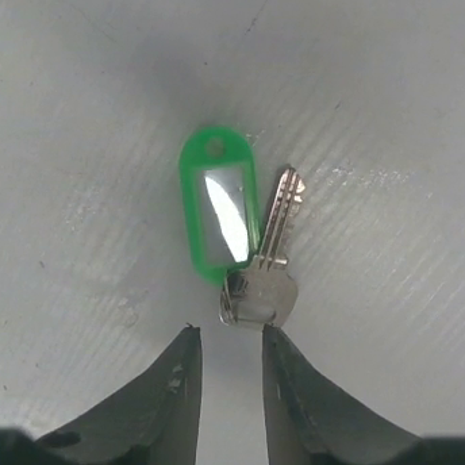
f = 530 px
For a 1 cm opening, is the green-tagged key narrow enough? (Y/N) N
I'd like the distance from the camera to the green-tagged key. Approximately 15.6 cm
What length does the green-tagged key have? Approximately 4.4 cm
